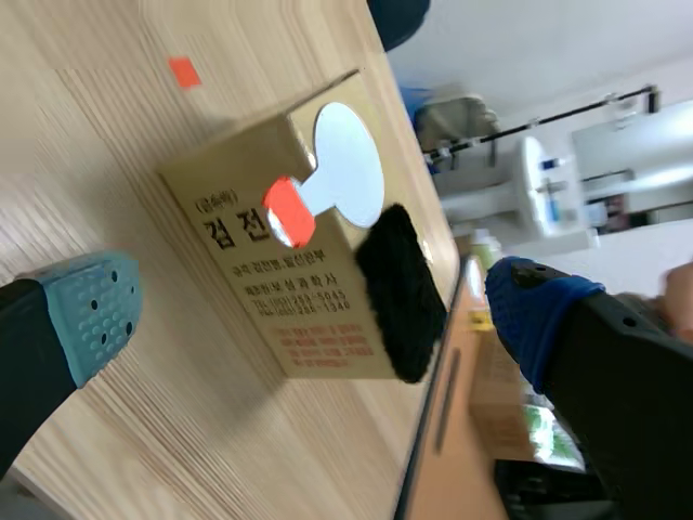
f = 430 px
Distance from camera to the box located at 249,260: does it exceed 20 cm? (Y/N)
Y

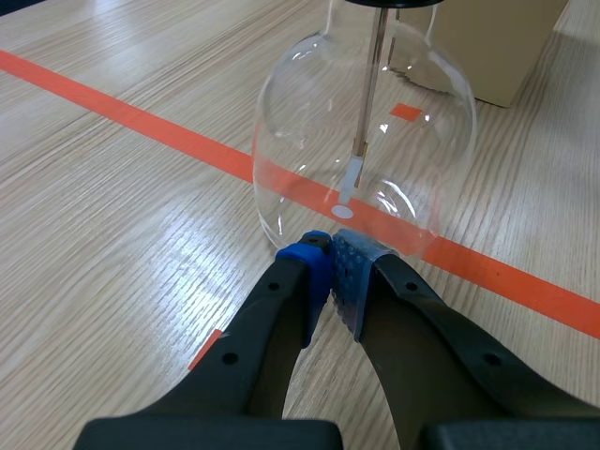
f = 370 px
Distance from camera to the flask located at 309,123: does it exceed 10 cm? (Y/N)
Y

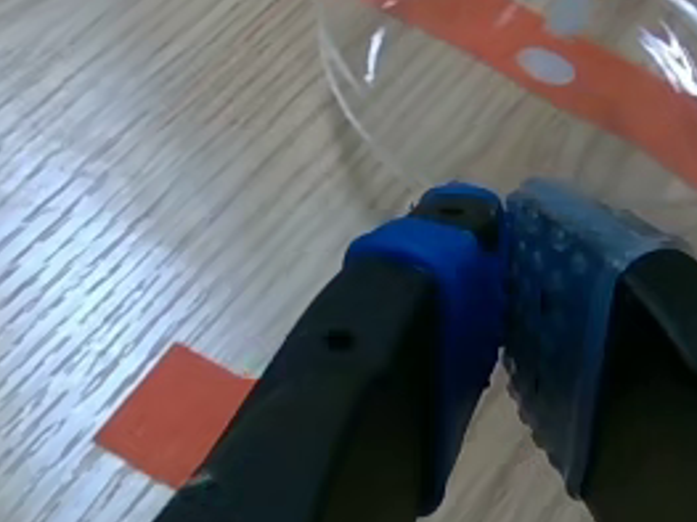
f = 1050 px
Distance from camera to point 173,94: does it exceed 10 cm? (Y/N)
Y

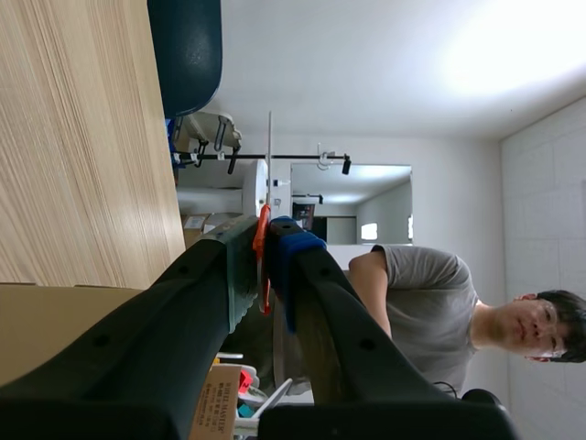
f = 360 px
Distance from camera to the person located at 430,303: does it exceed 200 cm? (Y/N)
N

